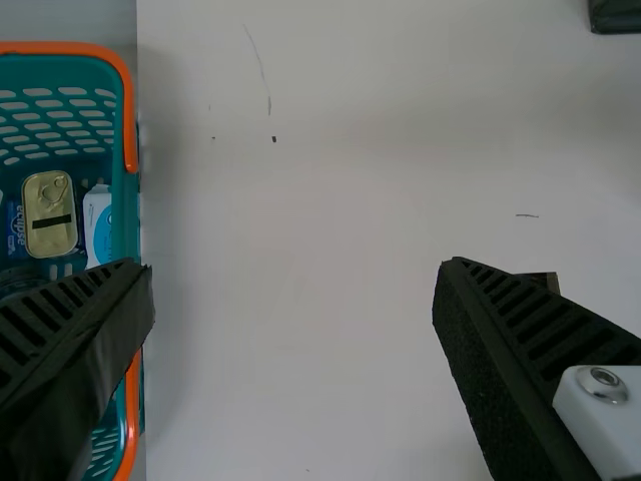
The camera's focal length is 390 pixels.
> Judging by the image, how wide do you think the gold-lidded tin at pixel (47, 190) is (centimeters)?
5.6 cm, roughly.
> How long is the gold-lidded tin at pixel (47, 190) (centimeters)?
Roughly 10.0 cm.
